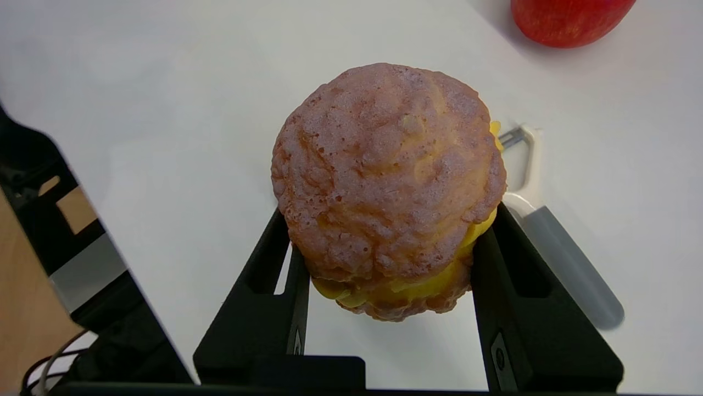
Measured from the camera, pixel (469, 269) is 11.7 cm away.
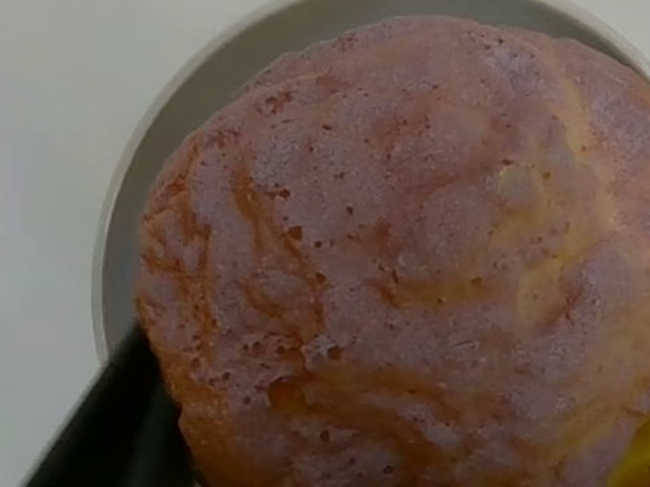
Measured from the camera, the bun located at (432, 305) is 8.5 cm away.
